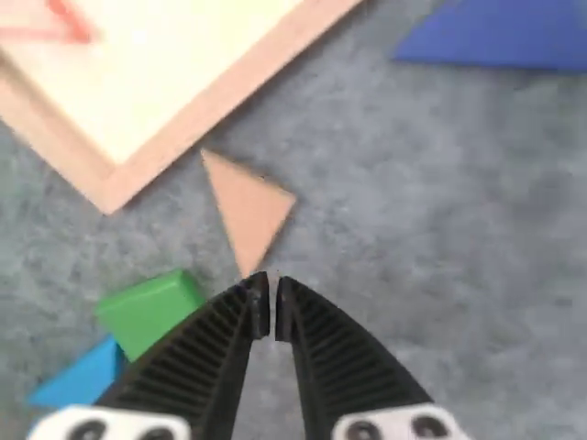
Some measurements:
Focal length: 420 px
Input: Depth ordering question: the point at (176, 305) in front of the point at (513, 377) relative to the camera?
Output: yes
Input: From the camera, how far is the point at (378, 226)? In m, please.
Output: approx. 0.155 m
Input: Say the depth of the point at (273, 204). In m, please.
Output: approx. 0.139 m
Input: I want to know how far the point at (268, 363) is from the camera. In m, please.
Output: approx. 0.177 m
